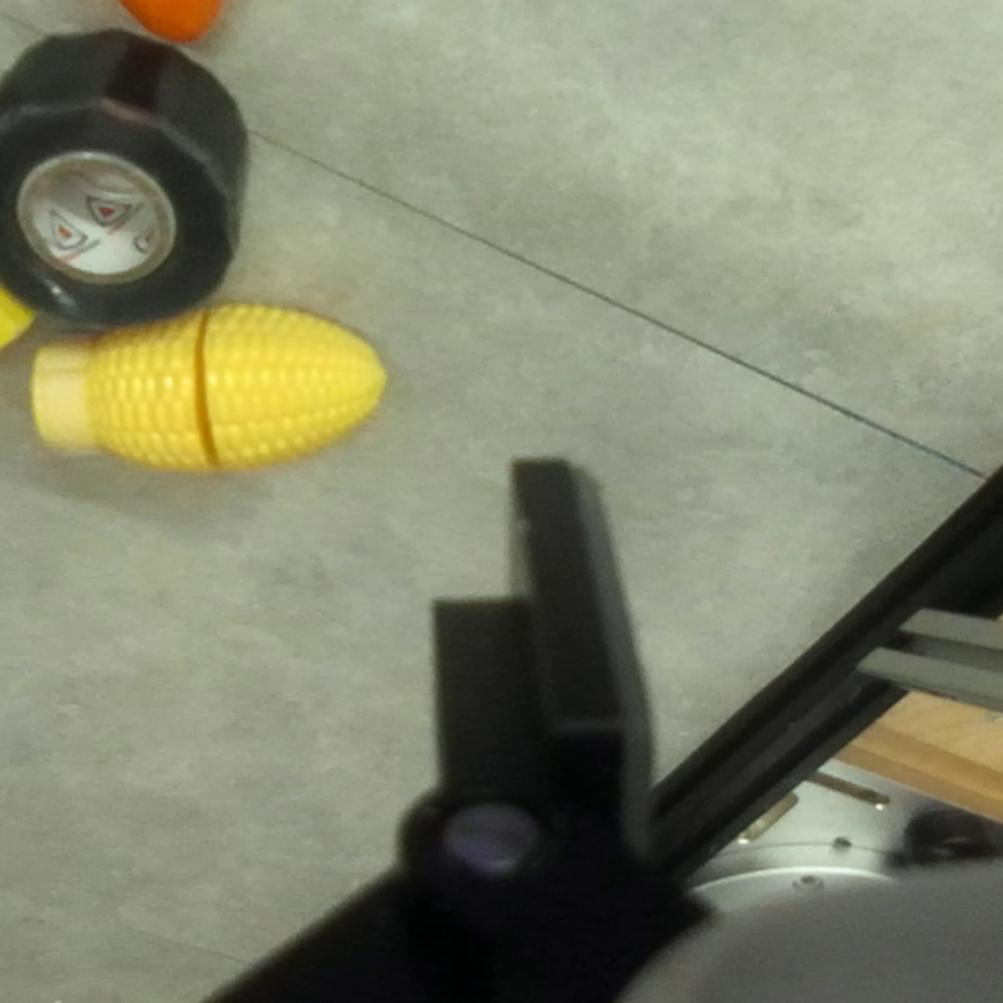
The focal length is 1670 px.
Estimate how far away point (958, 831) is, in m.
0.510
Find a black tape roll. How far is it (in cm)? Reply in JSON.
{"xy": [109, 149], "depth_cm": 32.4}
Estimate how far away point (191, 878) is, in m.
0.561
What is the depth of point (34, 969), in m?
0.606
